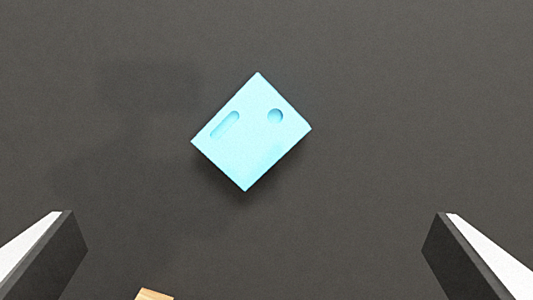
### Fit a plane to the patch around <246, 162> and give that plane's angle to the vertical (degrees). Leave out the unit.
90

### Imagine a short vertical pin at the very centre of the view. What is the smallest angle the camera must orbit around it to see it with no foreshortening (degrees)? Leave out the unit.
75

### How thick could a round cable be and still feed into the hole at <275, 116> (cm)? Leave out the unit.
1

